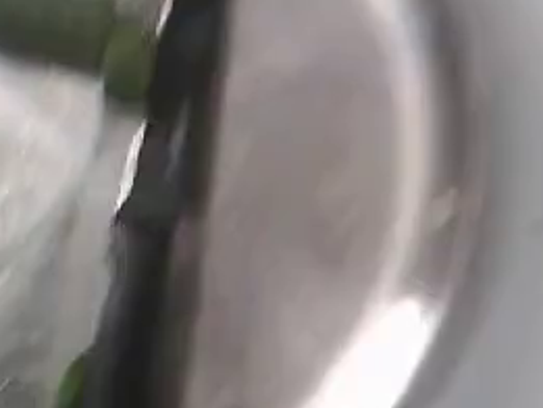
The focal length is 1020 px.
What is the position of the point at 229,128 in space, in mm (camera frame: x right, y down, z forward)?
(-14, -26, 350)

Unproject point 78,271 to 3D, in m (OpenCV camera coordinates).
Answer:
(-0.066, 0.023, 0.349)

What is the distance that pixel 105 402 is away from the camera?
1.107ft

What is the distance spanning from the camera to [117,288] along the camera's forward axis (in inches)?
13.56

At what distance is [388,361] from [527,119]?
0.306 feet

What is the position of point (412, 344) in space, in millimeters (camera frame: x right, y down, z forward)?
(47, 46, 336)

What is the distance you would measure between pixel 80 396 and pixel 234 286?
6.3 centimetres

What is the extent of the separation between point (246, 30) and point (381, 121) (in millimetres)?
57

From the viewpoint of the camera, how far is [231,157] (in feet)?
1.144

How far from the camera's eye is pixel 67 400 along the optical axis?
1.113 feet

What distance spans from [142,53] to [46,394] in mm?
119

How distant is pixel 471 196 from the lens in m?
0.343

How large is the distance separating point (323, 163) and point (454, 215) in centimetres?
4.7

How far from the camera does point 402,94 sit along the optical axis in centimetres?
33.8

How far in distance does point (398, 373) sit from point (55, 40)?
6.47 inches

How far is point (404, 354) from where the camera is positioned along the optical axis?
33.4cm

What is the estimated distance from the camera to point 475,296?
33.8cm

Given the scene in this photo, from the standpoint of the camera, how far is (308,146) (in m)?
0.345
